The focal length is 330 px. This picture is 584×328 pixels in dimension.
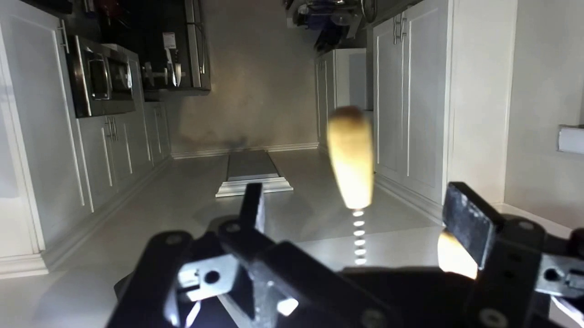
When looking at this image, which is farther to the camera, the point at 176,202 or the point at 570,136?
the point at 176,202

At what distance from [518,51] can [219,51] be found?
2829 mm

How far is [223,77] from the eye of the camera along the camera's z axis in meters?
3.648

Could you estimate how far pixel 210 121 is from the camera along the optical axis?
144.96 inches

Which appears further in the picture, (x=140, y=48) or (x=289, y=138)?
(x=289, y=138)

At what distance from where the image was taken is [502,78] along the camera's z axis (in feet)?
5.349

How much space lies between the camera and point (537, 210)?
1.549m

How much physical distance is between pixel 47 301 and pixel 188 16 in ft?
8.178

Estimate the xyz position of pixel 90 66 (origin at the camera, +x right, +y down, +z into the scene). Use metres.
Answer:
(-1.066, -0.513, 1.750)

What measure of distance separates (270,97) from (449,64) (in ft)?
8.015

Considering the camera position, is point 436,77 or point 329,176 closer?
point 436,77

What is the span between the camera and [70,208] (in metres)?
1.527

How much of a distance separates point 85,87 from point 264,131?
229.8cm

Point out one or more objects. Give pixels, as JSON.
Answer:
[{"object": "higher knob", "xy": [456, 255]}]

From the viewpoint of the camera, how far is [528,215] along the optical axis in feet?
5.190

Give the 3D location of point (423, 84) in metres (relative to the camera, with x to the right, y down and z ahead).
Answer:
(0.705, -0.441, 1.833)

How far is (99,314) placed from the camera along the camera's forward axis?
1.020 m

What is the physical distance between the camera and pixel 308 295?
0.259 ft
